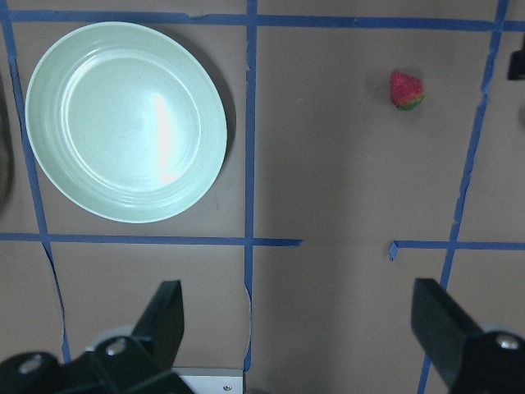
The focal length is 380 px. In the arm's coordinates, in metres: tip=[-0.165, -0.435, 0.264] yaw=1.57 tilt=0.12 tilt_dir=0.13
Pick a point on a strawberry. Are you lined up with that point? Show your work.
Strawberry: at (407, 93)
Going straight down, the gripper lands at: (280, 152)
Offset right in the picture ≈ 0.121 m
Offset up in the picture ≈ 0.061 m
Picture right, in the arm's axes = (cos(yaw), sin(yaw)) = (cos(1.57), sin(1.57)) = (0.001, 1.000)
Picture up, in the arm's axes = (-sin(yaw), cos(yaw)) = (-1.000, 0.001)
Move = offset right · picture right + offset up · picture up = 0.121 · (0.001, 1.000) + 0.061 · (-1.000, 0.001) = (-0.061, 0.121) m
New position = tip + move = (-0.165, -0.435) + (-0.061, 0.121) = (-0.226, -0.314) m
Distance to move = √((-0.061)² + 0.121²) = 0.136 m
Lined up (within 0.02 m)? 0.136 ≥ 0.02, so no
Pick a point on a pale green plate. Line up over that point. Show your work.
Pale green plate: at (126, 122)
Going straight down, the gripper lands at: (280, 152)
Offset right in the picture ≈ -0.159 m
Offset up in the picture ≈ 0.036 m
Picture right, in the arm's axes = (cos(yaw), sin(yaw)) = (cos(1.57), sin(1.57)) = (0.001, 1.000)
Picture up, in the arm's axes = (-sin(yaw), cos(yaw)) = (-1.000, 0.001)
Move = offset right · picture right + offset up · picture up = -0.159 · (0.001, 1.000) + 0.036 · (-1.000, 0.001) = (-0.036, -0.159) m
New position = tip + move = (-0.165, -0.435) + (-0.036, -0.159) = (-0.201, -0.594) m
Distance to move = √((-0.036)² + (-0.159)²) = 0.163 m
Lined up to begin with (within 0.02 m)? 0.163 ≥ 0.02, so no
